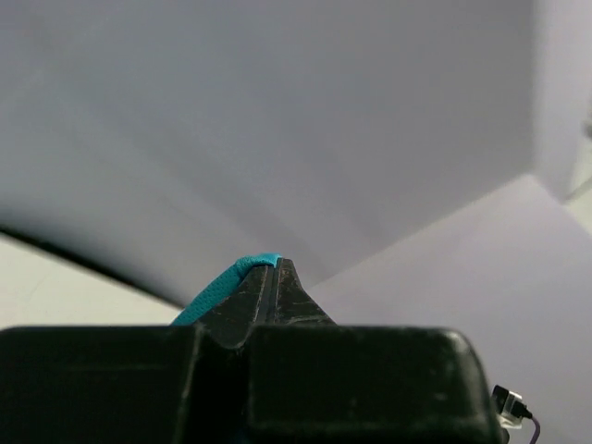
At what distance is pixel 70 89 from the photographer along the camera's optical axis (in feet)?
1.66

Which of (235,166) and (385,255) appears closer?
(235,166)

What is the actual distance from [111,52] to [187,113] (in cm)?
13.5

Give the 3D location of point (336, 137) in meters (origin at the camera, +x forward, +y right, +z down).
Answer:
(0.704, 0.091, -0.171)

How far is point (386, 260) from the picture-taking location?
3.342 feet

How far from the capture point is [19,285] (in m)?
0.60

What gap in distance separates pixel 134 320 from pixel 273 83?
579 mm

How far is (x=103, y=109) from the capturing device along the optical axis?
54.2 cm

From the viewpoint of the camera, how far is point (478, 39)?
0.63 m

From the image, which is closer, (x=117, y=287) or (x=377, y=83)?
(x=377, y=83)

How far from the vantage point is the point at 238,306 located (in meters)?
0.09

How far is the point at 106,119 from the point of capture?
0.56 m

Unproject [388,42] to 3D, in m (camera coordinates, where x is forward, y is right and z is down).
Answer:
(0.587, 0.161, -0.299)

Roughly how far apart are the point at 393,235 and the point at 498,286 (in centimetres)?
27.8

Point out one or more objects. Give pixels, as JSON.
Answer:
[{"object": "teal strip", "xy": [223, 286]}]

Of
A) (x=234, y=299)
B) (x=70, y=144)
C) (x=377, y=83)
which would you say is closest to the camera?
(x=234, y=299)

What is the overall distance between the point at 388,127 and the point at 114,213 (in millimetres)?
564

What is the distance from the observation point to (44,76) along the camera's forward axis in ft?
1.59
